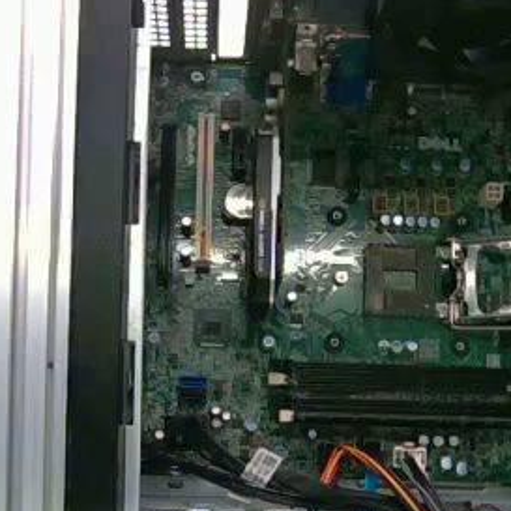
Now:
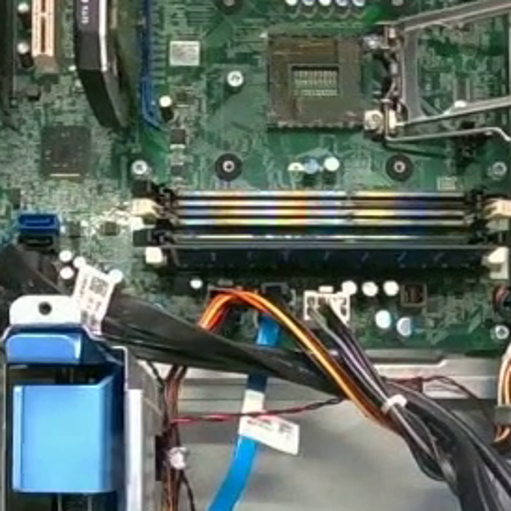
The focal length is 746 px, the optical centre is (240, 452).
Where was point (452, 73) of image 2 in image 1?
[499, 277]
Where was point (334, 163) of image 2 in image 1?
[413, 345]
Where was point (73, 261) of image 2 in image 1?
[222, 414]
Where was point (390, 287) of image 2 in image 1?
[453, 440]
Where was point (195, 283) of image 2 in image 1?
[311, 433]
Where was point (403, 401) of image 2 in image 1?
out of view
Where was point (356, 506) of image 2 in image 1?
out of view
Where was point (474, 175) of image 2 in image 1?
out of view
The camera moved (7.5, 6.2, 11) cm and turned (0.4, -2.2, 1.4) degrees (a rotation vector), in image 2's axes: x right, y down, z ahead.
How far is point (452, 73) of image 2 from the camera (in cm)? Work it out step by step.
Match in image 1: (499, 277)
Lens distortion: small
Corrected for the turn = (499, 277) rotated by (-0.4, 2.2, -1.4) degrees = (527, 273)
Shift in y = 273 - 73 = 200 px
Pixels from centre = 273 - 452 = -179 px
Depth = (focal length * move down - pixels from centre * move ahead) / shift = (746 * 6.2 - (-179) * 11) / 200 = (4625.2 - (-1969)) / 200 = 6594.2 / 200 = 33.0 cm
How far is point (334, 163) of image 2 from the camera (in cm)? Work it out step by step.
Match in image 1: (413, 345)
Lens distortion: small
Corrected for the turn = (413, 345) rotated by (-0.4, 2.2, -1.4) degrees = (441, 345)
Shift in y = 345 - 163 = 182 px
Pixels from centre = 345 - 452 = -107 px
Depth = (focal length * move down - pixels from centre * move ahead) / shift = (746 * 6.2 - (-107) * 11) / 182 = (4625.2 - (-1177)) / 182 = 5802.2 / 182 = 31.9 cm
